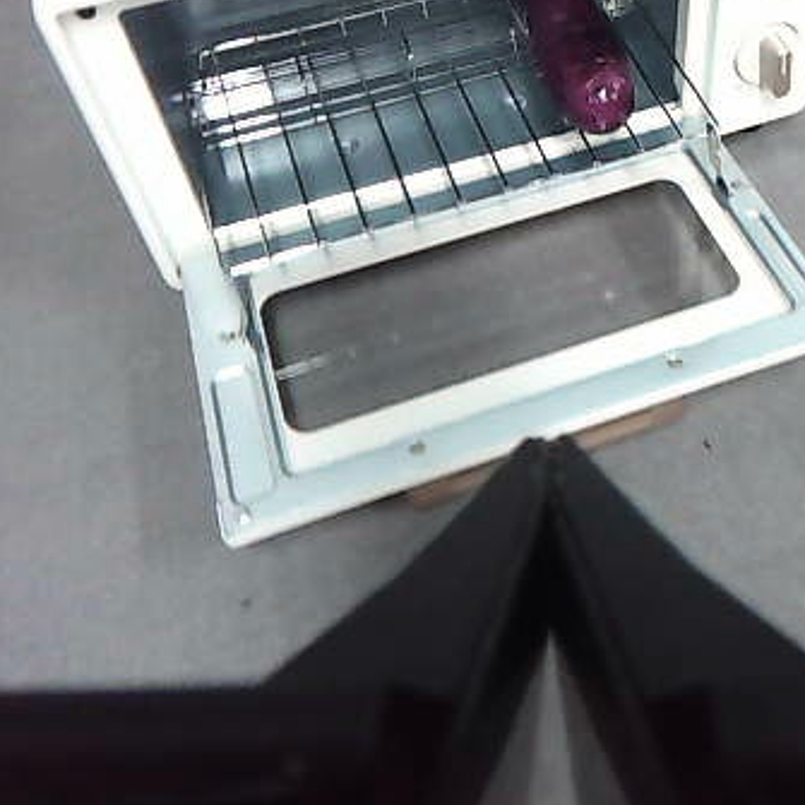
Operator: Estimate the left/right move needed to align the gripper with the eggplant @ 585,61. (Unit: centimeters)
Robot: right by 1.7 cm
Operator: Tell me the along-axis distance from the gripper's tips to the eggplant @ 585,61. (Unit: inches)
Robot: approx. 16.8 in
